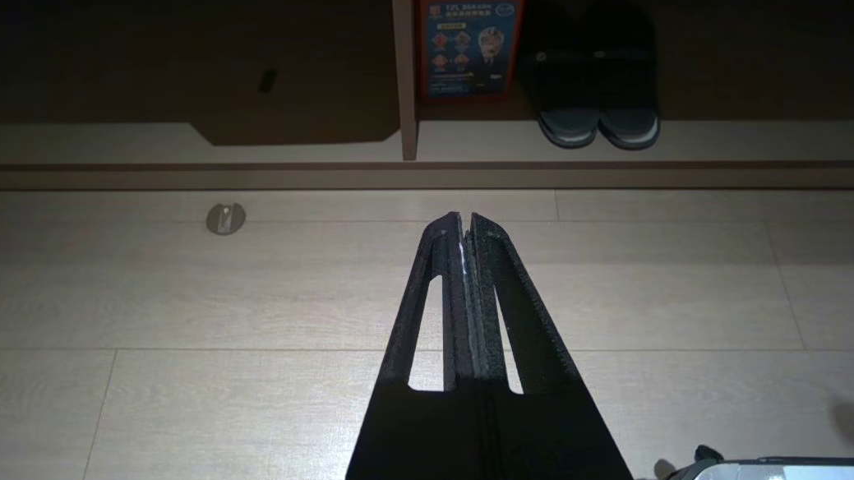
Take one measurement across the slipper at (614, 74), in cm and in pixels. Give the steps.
Actual span ≈ 10.1 cm
Opposite edges: (589, 78), (656, 69)
Apparent span = sqrt((656 - 589)^2 + (78 - 69)^2) = 68 px
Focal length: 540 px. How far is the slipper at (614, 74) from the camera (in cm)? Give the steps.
Distance from the camera = focal length * actual span / apparent span = 540 * 10.1 / 68 = 80.2 cm
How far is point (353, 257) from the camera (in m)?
0.77
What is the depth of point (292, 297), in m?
0.75
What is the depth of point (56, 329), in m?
0.74
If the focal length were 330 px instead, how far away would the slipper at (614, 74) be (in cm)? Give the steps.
Distance from the camera = focal length * actual span / apparent span = 330 * 10.1 / 68 = 49.0 cm
